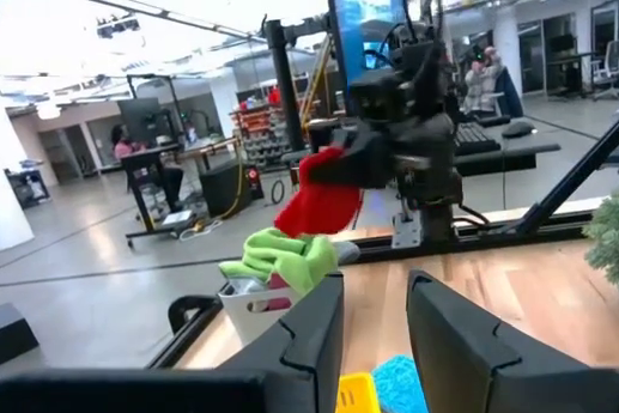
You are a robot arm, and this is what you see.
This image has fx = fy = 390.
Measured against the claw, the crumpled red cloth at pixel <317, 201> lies left.
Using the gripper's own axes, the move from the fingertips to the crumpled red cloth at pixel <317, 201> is 3.5 cm to the left, 6.3 cm down and 28.1 cm forward.
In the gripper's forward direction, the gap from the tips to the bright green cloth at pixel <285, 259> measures 32.0 cm.
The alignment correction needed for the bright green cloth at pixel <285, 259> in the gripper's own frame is 7.7 cm to the left and 14.6 cm down.
